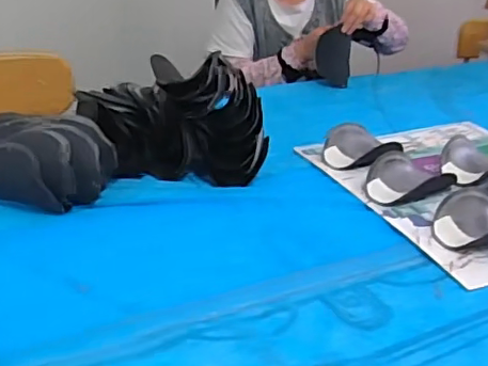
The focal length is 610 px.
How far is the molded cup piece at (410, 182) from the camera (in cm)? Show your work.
Opposite edges: (365, 180), (456, 180)
True span: about 14.1 cm
Apparent span = 456 - 365 = 91 px
Depth = focal length * true span / apparent span = 610 * 14.1 / 91 = 94.5 cm
